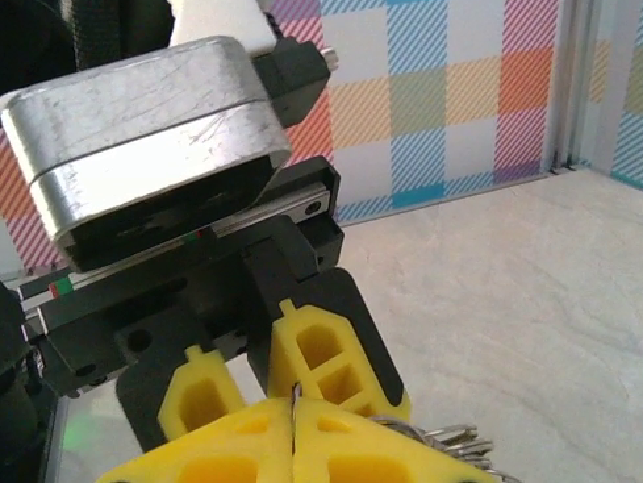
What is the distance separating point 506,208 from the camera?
2.232ft

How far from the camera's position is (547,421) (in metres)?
0.384

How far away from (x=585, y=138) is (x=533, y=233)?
284 mm

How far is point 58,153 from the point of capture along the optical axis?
0.248ft

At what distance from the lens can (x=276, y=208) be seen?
15.5cm

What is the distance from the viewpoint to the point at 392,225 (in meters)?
0.668

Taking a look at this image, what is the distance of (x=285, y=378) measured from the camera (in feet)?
0.437

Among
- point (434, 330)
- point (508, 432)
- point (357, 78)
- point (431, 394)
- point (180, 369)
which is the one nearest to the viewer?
point (180, 369)

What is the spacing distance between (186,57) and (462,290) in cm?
48.7

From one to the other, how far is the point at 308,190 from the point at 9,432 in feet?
1.114

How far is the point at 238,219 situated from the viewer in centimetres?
14.9

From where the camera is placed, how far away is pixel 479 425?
15.19 inches

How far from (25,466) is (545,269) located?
507mm

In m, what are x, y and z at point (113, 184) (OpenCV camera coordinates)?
(-0.032, -0.009, 0.077)

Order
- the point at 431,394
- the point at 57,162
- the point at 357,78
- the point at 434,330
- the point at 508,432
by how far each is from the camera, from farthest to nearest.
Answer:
the point at 357,78 → the point at 434,330 → the point at 431,394 → the point at 508,432 → the point at 57,162

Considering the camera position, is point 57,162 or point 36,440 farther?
point 36,440

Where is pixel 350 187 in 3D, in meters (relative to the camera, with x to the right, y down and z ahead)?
(0.041, -0.079, 0.757)

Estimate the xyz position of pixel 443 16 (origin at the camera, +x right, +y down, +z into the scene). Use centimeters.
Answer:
(16.2, -29.9, 69.0)

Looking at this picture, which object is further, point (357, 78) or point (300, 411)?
point (357, 78)

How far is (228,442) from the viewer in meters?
0.074

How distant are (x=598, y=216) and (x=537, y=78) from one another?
25.5 centimetres

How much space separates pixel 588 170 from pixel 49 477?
753 mm

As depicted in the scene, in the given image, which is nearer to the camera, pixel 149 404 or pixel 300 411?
pixel 300 411
